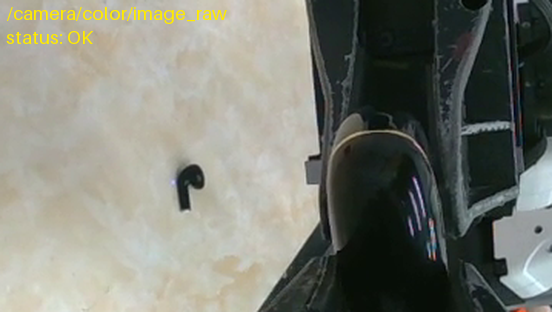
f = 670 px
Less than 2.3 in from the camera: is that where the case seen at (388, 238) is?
no
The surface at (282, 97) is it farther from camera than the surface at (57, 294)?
yes
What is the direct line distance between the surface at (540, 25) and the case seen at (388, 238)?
About 7.8 in, straight-line.
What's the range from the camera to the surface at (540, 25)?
Around 11.2 in.
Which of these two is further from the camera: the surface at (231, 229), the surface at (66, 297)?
My answer is the surface at (231, 229).
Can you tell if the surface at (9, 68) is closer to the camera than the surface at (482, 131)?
no
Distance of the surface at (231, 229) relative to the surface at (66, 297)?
Around 5.6 in, point to point.
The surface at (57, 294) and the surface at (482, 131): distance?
Straight line: 9.6 in.
